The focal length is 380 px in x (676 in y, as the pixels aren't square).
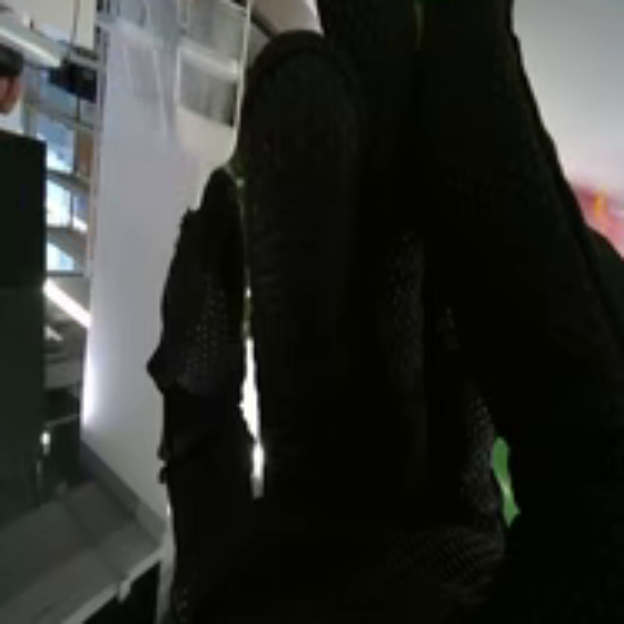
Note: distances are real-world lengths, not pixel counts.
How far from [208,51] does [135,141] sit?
84.7 cm

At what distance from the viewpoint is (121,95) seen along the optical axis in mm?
2851

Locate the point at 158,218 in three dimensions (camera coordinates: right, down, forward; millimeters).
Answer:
(-1102, -380, 2796)

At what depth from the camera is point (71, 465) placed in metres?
3.302

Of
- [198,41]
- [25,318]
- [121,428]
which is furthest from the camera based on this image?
[121,428]

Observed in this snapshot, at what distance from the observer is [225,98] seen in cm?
247.6

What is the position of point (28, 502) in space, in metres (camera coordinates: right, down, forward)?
(-2.113, 0.801, 2.941)

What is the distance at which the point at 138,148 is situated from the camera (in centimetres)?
282.5

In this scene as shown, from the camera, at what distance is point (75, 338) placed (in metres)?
4.052

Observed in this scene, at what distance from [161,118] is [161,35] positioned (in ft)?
1.118

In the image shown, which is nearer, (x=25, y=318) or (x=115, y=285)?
(x=25, y=318)

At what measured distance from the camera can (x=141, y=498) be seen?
3016mm

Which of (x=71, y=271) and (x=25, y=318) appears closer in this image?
(x=25, y=318)

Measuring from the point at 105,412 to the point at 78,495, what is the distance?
415mm

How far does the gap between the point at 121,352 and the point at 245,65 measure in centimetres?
161.8

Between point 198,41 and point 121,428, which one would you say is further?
point 121,428

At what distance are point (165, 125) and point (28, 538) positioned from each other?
1881mm

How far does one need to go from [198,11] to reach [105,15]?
743mm

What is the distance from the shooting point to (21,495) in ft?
9.744

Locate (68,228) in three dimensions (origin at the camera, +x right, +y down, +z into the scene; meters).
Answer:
(-2.398, -0.464, 3.870)

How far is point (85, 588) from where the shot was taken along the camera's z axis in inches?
101.42

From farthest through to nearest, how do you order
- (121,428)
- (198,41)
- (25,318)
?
(121,428)
(198,41)
(25,318)

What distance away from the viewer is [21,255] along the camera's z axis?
68.6 cm
